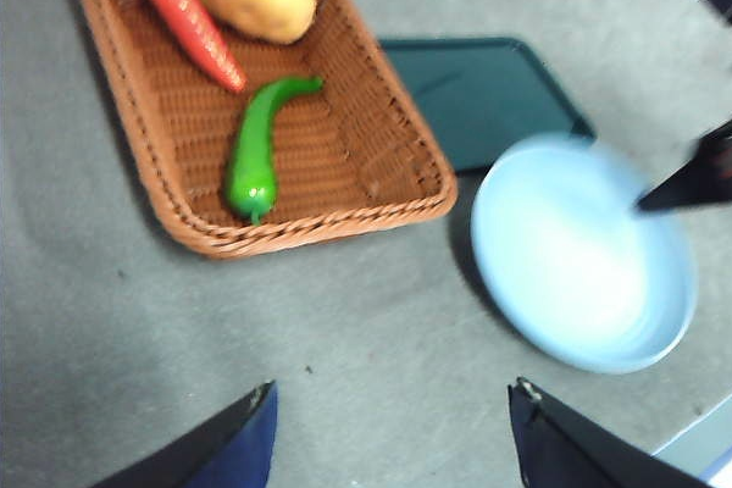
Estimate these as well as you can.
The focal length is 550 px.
The vertical direction in the image that takes the gripper away from the orange-red carrot @ (197, 39) is down.
Since the yellow potato @ (259, 11) won't move, the brown wicker basket @ (399, 214) must go to the left in the image to meet it.
Vertical direction in the photo, the yellow potato @ (259, 11) to the brown wicker basket @ (399, 214): down.
direction to move the glossy dark-green pepper @ (255, 162) to reach the brown wicker basket @ (399, 214), left or right: right
Moving the brown wicker basket @ (399, 214) over to the orange-red carrot @ (197, 39) requires a horizontal shift in the frame to the left.
Along the image's vertical axis, the glossy dark-green pepper @ (255, 162) is displaced from the yellow potato @ (259, 11) in this direction: down.
